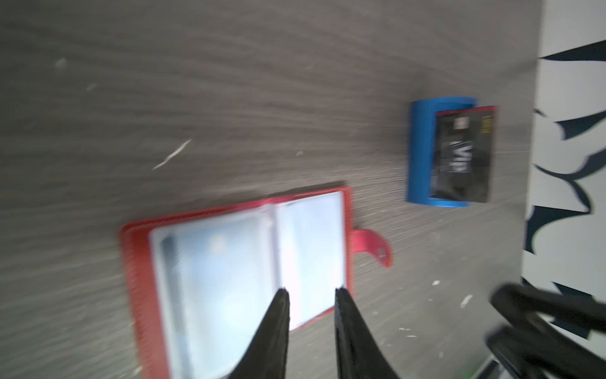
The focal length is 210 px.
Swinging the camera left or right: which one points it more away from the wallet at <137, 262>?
Right.
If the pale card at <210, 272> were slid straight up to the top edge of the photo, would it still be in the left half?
Yes.
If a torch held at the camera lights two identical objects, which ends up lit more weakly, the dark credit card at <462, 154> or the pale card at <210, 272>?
The dark credit card.
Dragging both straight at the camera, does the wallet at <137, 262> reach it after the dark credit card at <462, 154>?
No.
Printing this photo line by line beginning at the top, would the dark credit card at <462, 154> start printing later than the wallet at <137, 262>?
No.
